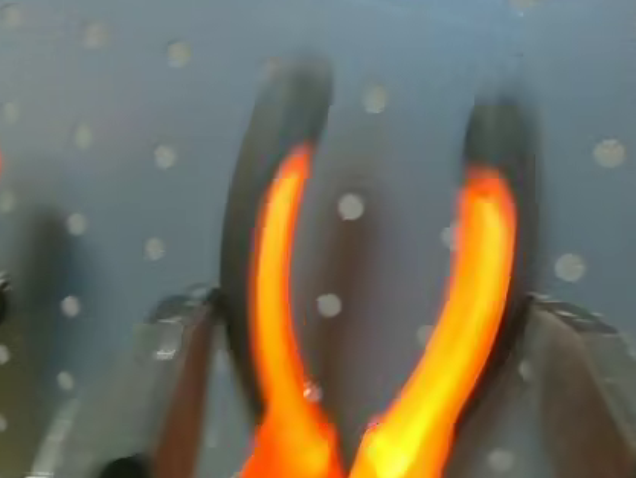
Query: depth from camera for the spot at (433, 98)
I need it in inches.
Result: 5.2 inches.
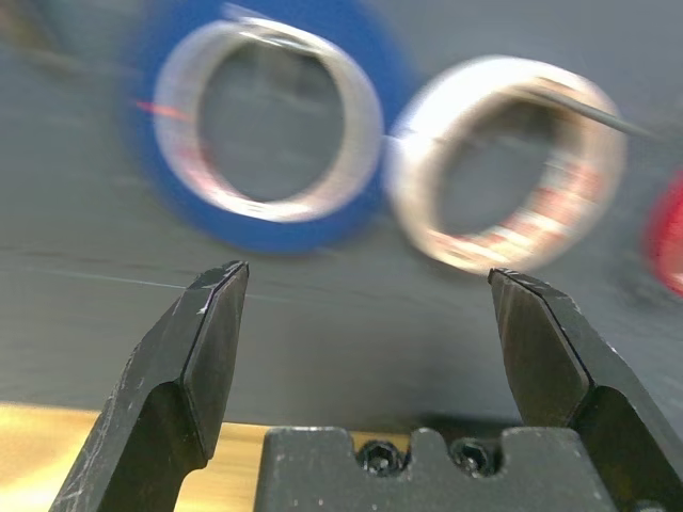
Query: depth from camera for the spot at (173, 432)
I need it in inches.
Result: 3.2 inches.
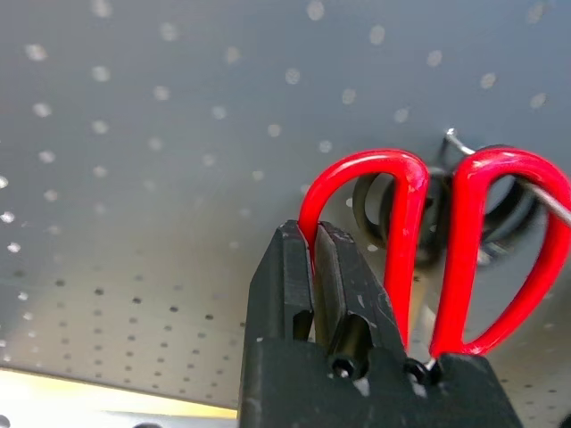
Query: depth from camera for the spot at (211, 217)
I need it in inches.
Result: 6.9 inches.
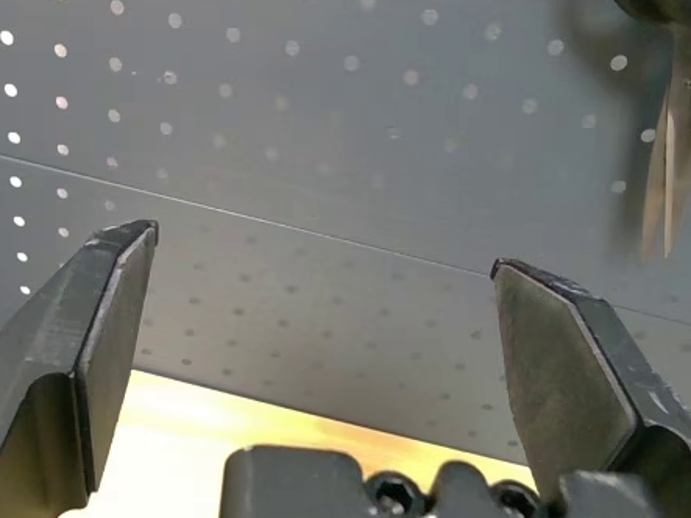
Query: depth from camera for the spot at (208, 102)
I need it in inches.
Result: 9.8 inches.
